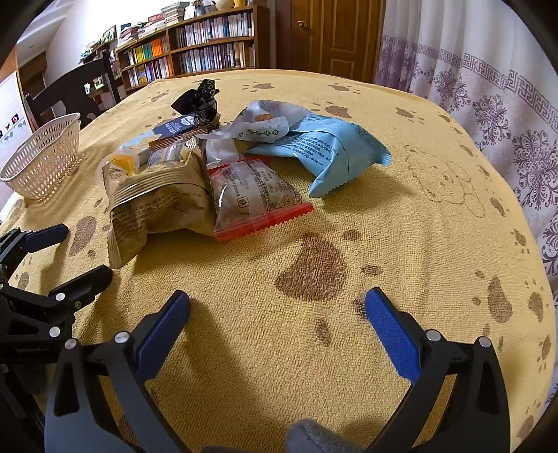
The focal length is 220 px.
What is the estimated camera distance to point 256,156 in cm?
17.3

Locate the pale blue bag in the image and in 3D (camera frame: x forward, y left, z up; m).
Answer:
(334, 153), at (0.130, -0.038, 0.050)

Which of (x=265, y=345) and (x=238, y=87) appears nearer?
(x=265, y=345)

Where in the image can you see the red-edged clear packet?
[255, 201]

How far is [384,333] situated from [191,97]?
8.08 inches

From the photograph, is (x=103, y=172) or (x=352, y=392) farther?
(x=103, y=172)

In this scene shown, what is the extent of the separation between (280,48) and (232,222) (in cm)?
178.9

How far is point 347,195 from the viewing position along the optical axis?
0.519 ft

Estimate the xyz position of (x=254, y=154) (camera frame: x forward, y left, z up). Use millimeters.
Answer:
(173, 19, 63)

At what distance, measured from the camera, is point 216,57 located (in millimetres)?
1244

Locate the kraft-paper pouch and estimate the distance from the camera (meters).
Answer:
[157,198], 0.106 meters

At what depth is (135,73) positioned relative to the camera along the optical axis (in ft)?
4.620

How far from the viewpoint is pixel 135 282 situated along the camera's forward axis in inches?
4.55

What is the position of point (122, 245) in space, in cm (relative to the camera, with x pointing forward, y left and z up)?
(11.0, 9.8, -1.0)

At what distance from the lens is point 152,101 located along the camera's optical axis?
32.4 cm

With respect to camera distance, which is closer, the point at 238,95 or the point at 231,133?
the point at 231,133

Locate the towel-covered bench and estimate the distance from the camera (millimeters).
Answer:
(401, 216), 146 millimeters

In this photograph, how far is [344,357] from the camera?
0.299 ft

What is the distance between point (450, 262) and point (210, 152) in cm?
21.2

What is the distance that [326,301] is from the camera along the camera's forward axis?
0.362ft

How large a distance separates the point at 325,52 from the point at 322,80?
1300mm
